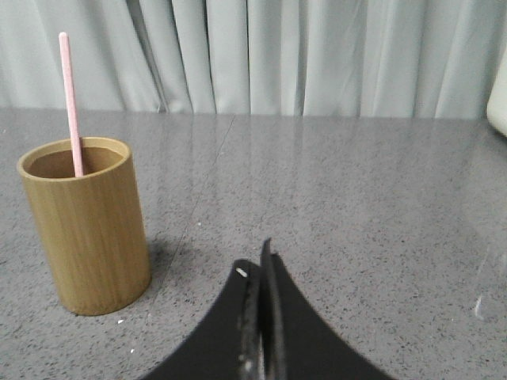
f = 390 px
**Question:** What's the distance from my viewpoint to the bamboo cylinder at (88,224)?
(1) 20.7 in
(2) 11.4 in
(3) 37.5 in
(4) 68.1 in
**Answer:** (2)

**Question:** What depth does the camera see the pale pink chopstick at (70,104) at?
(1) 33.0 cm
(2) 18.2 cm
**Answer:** (1)

